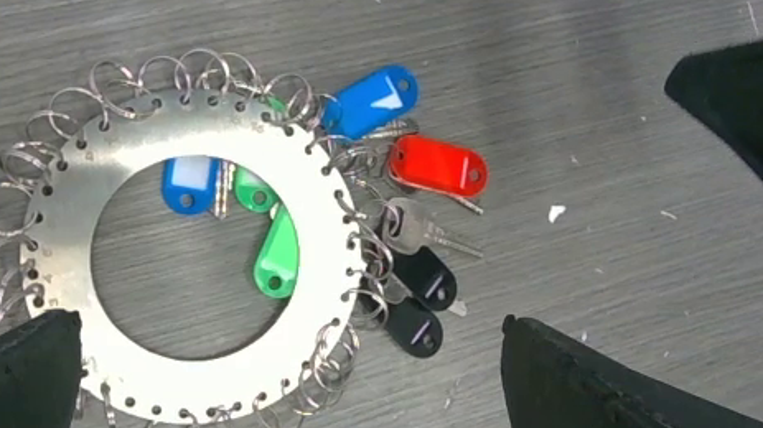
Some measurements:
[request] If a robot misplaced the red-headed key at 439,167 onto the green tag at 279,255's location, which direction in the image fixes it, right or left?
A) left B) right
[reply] B
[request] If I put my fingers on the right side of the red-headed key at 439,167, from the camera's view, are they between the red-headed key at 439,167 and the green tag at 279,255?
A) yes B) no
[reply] B
